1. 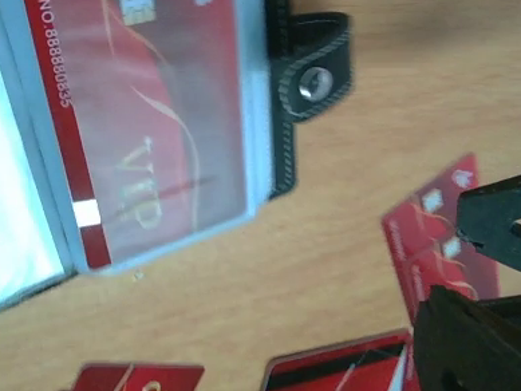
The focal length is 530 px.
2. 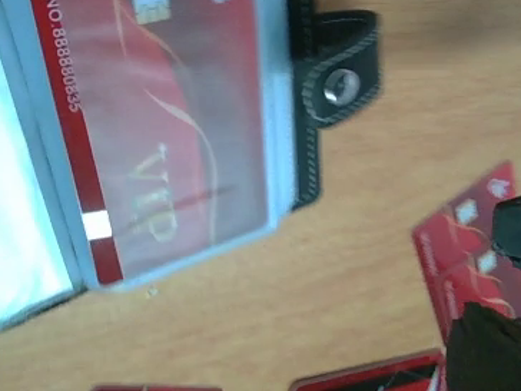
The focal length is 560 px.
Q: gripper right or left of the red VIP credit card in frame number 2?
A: right
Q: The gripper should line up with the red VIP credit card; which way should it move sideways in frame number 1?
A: left
